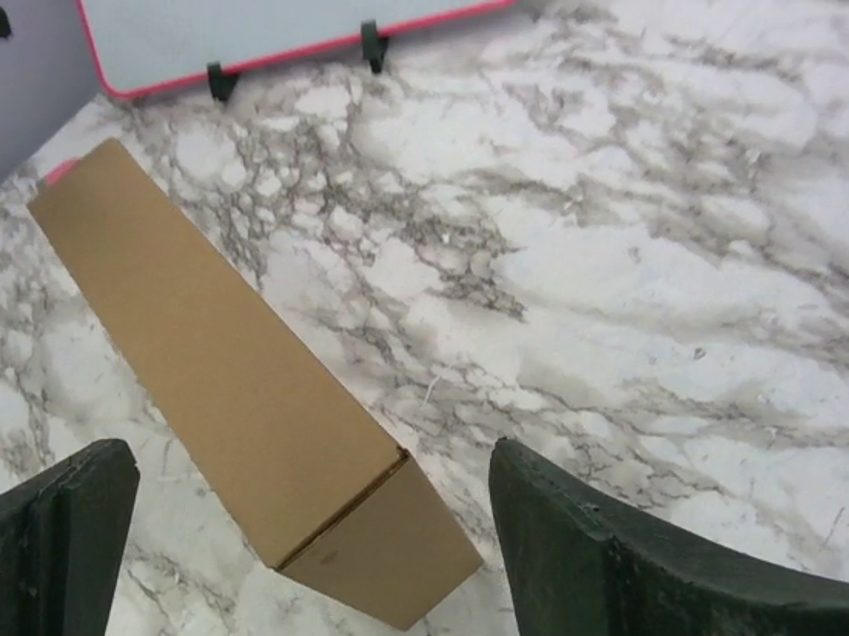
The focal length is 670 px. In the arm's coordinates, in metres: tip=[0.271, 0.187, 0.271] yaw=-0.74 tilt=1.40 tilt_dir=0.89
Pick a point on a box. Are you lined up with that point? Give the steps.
Box: pixel (327, 495)
Spot straight below the gripper: (477, 624)
Gap right in the image ≈ -0.023 m
Gap up in the image ≈ 0.018 m
Image right, in the arm's axes = (cos(yaw), sin(yaw)) = (cos(-0.74), sin(-0.74)) = (0.738, -0.674)
Image up, in the arm's axes = (-sin(yaw), cos(yaw)) = (0.674, 0.738)
Move = gap right · image right + gap up · image up = -0.023 · (0.738, -0.674) + 0.018 · (0.674, 0.738) = (-0.005, 0.029) m
New position = tip + move = (0.271, 0.187) + (-0.005, 0.029) = (0.266, 0.216) m
Distance to move = √((-0.005)² + 0.029²) = 0.029 m
Lined up (within 0.02 m)? 0.029 ≥ 0.02, so no
